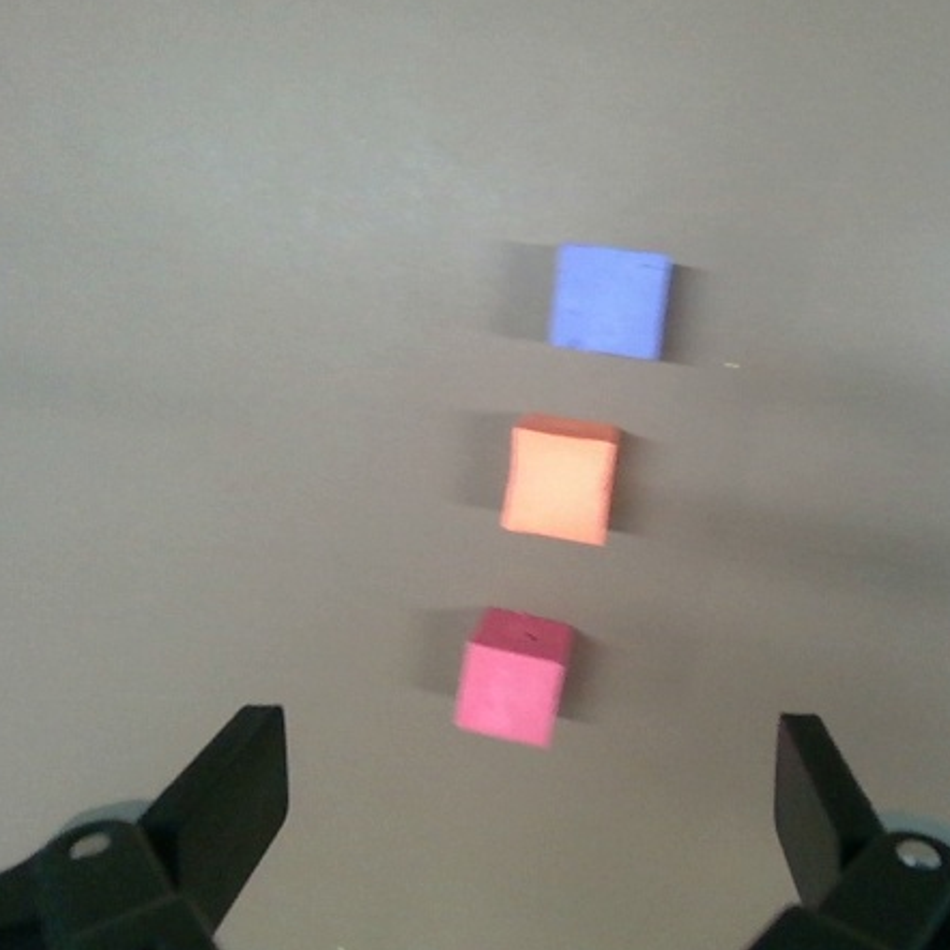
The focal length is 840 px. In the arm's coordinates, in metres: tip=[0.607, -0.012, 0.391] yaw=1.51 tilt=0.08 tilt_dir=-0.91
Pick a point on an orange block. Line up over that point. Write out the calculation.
Orange block: at (562, 456)
Where the gripper would land: (601, 473)
Offset right in the picture ~ -0.023 m
Offset up in the picture ~ 0.010 m
Picture right, in the arm's axes = (cos(yaw), sin(yaw)) = (cos(1.51), sin(1.51)) = (0.061, 0.998)
Picture up, in the arm's axes = (-sin(yaw), cos(yaw)) = (-0.998, 0.061)
Move = offset right * picture right + offset up * picture up = -0.023 * (0.061, 0.998) + 0.010 * (-0.998, 0.061) = (-0.011, -0.022) m
New position = tip + move = (0.607, -0.012) + (-0.011, -0.022) = (0.596, -0.034) m
Length of the move = sqrt((-0.011)**2 + (-0.022)**2) = 0.025 m
Lined up before moving (within 0.02 m)? 0.025 >= 0.02, so no
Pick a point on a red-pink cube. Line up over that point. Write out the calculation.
Red-pink cube: at (519, 652)
Where the gripper would land: (601, 473)
Offset right in the picture ~ -0.053 m
Offset up in the picture ~ -0.115 m
Picture right, in the arm's axes = (cos(yaw), sin(yaw)) = (cos(1.51), sin(1.51)) = (0.061, 0.998)
Picture up, in the arm's axes = (-sin(yaw), cos(yaw)) = (-0.998, 0.061)
Move = offset right * picture right + offset up * picture up = -0.053 * (0.061, 0.998) + (-0.115) * (-0.998, 0.061) = (0.112, -0.060) m
New position = tip + move = (0.607, -0.012) + (0.112, -0.060) = (0.719, -0.072) m
Length of the move = sqrt(0.112**2 + (-0.060)**2) = 0.127 m
Lined up before moving (within 0.02 m)? 0.127 >= 0.02, so no
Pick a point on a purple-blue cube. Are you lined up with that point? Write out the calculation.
Purple-blue cube: at (609, 291)
Where the gripper would land: (601, 473)
Offset right in the picture ~ 0.006 m
Offset up in the picture ~ 0.105 m
Picture right, in the arm's axes = (cos(yaw), sin(yaw)) = (cos(1.51), sin(1.51)) = (0.061, 0.998)
Picture up, in the arm's axes = (-sin(yaw), cos(yaw)) = (-0.998, 0.061)
Move = offset right * picture right + offset up * picture up = 0.006 * (0.061, 0.998) + 0.105 * (-0.998, 0.061) = (-0.104, 0.012) m
New position = tip + move = (0.607, -0.012) + (-0.104, 0.012) = (0.503, 0.000) m
Length of the move = sqrt((-0.104)**2 + 0.012**2) = 0.105 m
Lined up (within 0.02 m)? 0.105 >= 0.02, so no
